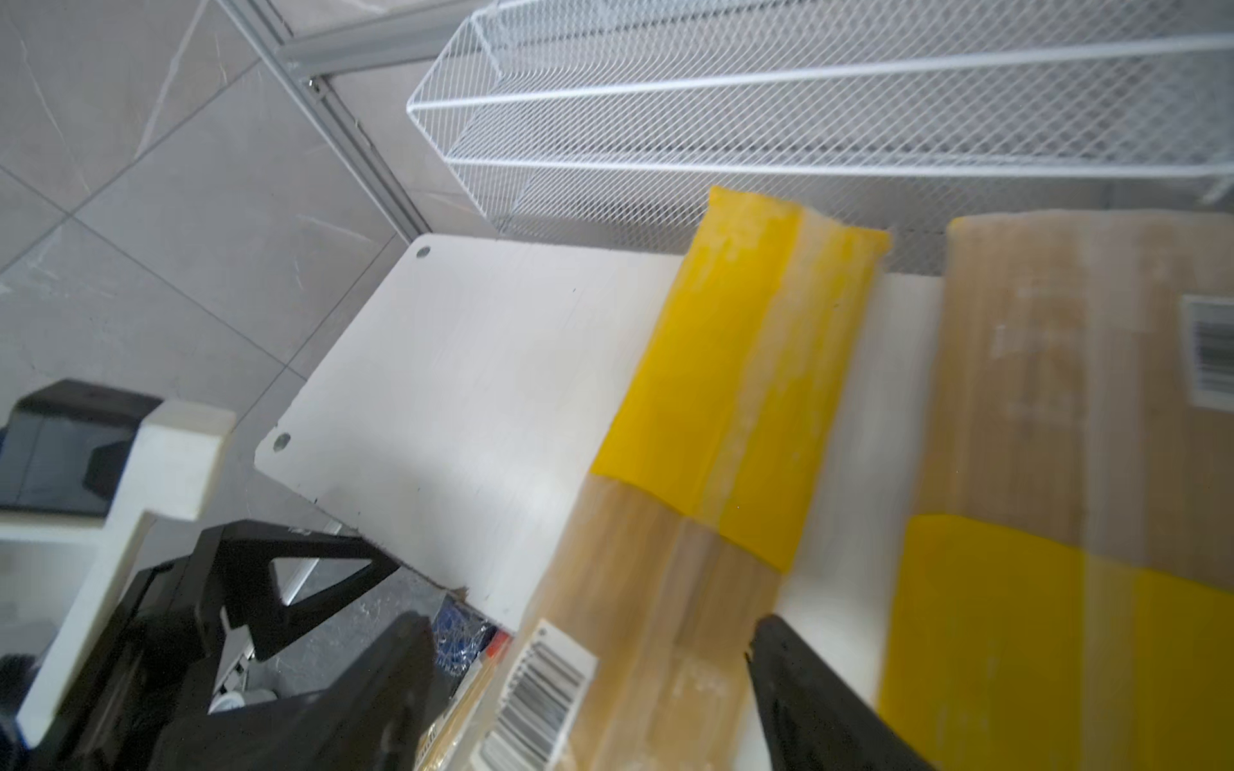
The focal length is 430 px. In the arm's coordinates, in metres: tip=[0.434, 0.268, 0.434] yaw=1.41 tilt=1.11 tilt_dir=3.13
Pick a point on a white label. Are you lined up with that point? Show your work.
White label: at (554, 667)
Spot straight below the gripper: (624, 652)
Gap right in the picture ≈ -0.021 m
Gap up in the picture ≈ -0.002 m
Picture right, in the arm's axes = (cos(yaw), sin(yaw)) = (cos(1.41), sin(1.41)) = (0.160, 0.987)
Picture up, in the arm's axes = (-sin(yaw), cos(yaw)) = (-0.987, 0.160)
Move = gap right × picture right + gap up × picture up = -0.021 × (0.160, 0.987) + (-0.002) × (-0.987, 0.160) = (-0.001, -0.021) m
Target = tip + move = (0.434, 0.268) + (-0.001, -0.021) = (0.433, 0.247) m
Length of the move = √((-0.001)² + (-0.021)²) = 0.021 m
Lined up (within 0.02 m)? 0.021 ≥ 0.02, so no
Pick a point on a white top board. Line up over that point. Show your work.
White top board: at (447, 419)
Spot straight below the gripper: (624, 652)
Gap right in the picture ≈ -0.102 m
Gap up in the picture ≈ 0.113 m
Picture right, in the arm's axes = (cos(yaw), sin(yaw)) = (cos(1.41), sin(1.41)) = (0.160, 0.987)
Picture up, in the arm's axes = (-sin(yaw), cos(yaw)) = (-0.987, 0.160)
Move = gap right × picture right + gap up × picture up = -0.102 × (0.160, 0.987) + 0.113 × (-0.987, 0.160) = (-0.128, -0.083) m
Target = tip + move = (0.434, 0.268) + (-0.128, -0.083) = (0.306, 0.185) m
Length of the move = √((-0.128)² + (-0.083)²) = 0.153 m
Lined up already (within 0.02 m)? 0.153 ≥ 0.02, so no
